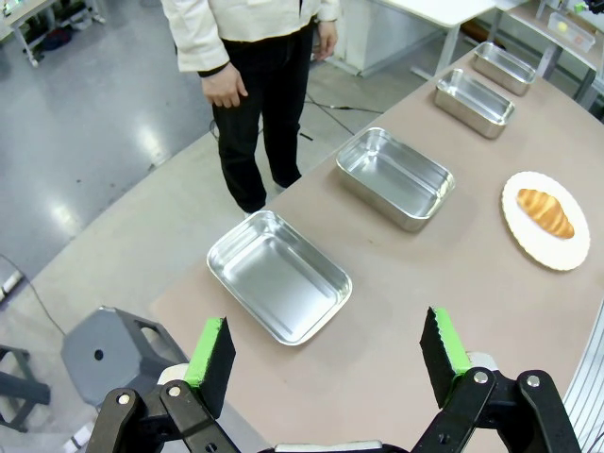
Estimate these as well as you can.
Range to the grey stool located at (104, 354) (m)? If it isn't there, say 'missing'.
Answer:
0.86
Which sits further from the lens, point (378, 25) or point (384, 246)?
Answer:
point (378, 25)
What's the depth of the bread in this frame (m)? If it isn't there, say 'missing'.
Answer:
0.53
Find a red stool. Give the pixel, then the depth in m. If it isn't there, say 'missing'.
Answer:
missing
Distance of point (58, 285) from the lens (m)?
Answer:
1.46
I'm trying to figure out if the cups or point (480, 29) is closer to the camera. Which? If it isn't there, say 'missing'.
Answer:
missing
